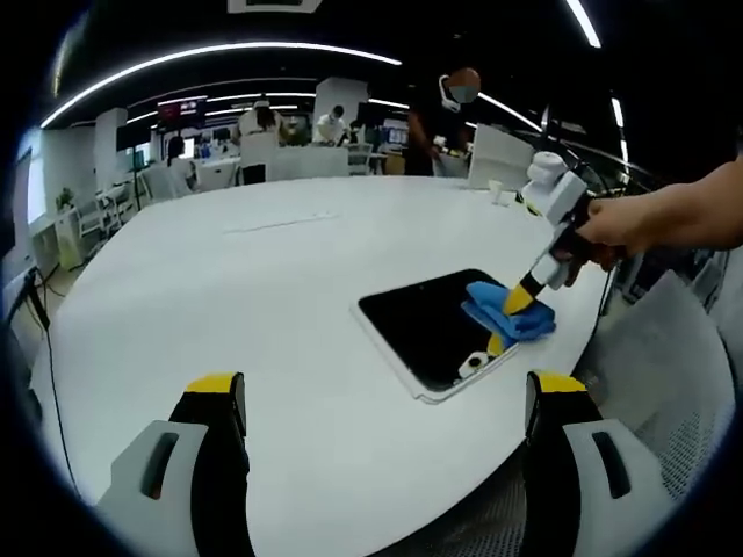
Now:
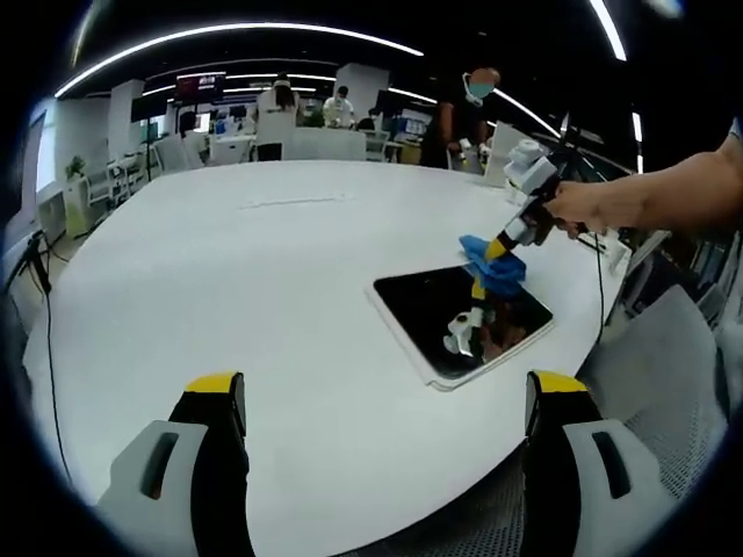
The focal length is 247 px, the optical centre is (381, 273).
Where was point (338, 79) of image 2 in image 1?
[318, 94]
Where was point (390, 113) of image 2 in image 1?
[372, 124]
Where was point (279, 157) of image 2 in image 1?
[263, 178]
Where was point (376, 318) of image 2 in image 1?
[363, 336]
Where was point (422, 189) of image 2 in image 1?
[406, 200]
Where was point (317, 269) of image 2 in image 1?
[303, 292]
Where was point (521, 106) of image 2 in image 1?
[502, 104]
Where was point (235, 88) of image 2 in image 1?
[217, 111]
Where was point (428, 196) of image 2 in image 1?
[413, 206]
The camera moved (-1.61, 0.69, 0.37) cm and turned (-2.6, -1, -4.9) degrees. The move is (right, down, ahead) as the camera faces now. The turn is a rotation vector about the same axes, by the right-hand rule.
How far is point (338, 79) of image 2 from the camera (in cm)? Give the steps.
In image 1: (318, 94)
Lens distortion: too large to triangulate
Depth by eye ~ 365.7 cm
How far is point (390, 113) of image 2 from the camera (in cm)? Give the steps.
In image 1: (372, 124)
Lens distortion: too large to triangulate
Depth by eye ~ 390.5 cm
